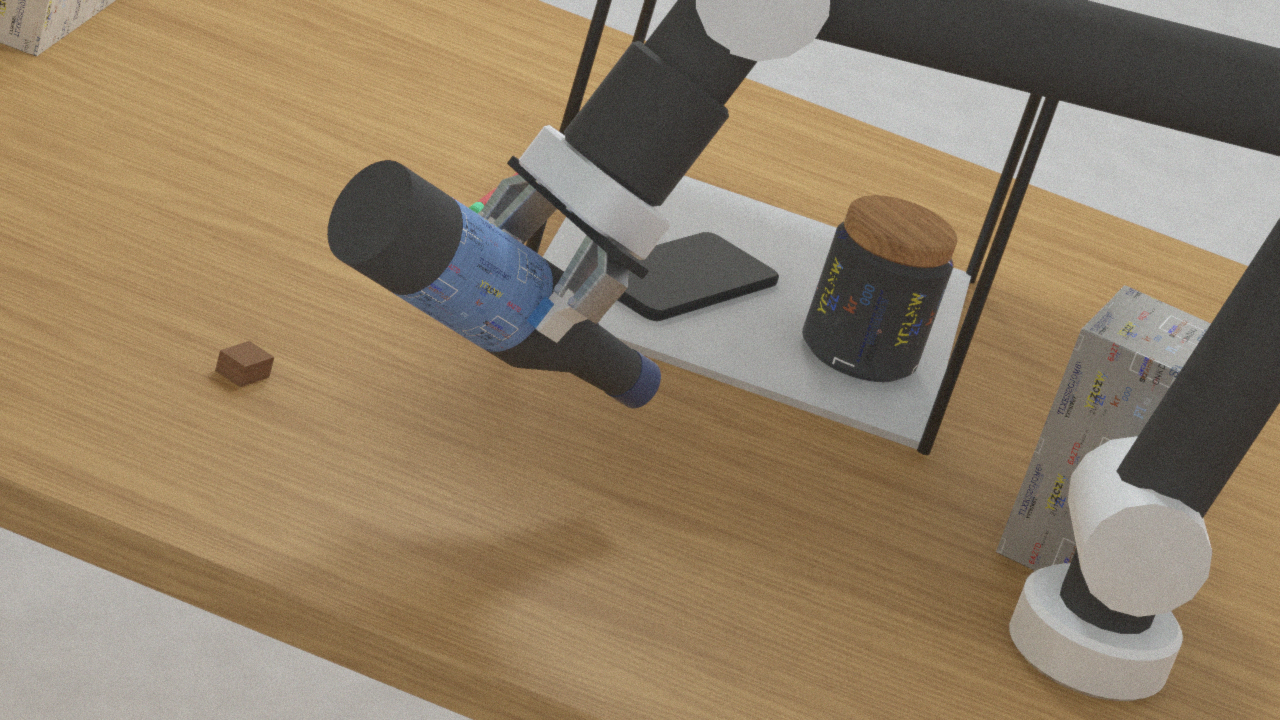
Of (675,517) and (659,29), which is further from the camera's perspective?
(675,517)

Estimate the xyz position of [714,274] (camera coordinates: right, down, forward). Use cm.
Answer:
(4.9, -5.7, 216.4)

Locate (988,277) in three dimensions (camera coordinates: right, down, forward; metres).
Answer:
(0.213, -0.050, 1.991)

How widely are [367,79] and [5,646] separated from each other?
0.740 m

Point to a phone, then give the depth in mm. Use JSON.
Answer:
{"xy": [694, 277], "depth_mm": 2151}

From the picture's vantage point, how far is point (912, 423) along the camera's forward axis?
6.789 ft

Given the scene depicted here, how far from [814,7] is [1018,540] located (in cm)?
39.1

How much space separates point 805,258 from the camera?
7.373 feet

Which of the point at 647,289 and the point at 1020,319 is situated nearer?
the point at 647,289

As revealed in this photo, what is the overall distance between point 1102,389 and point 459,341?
39.7cm

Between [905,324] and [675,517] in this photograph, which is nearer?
[675,517]

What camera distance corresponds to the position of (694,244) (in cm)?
219.7

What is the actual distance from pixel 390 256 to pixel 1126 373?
460 millimetres

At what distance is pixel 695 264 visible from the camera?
2169 mm

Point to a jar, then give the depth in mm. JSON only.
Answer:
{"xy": [880, 289], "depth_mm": 2069}

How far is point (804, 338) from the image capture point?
2119 millimetres

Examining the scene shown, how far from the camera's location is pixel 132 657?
9.306ft

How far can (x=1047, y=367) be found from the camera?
2214 mm

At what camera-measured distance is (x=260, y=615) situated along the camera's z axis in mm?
1713
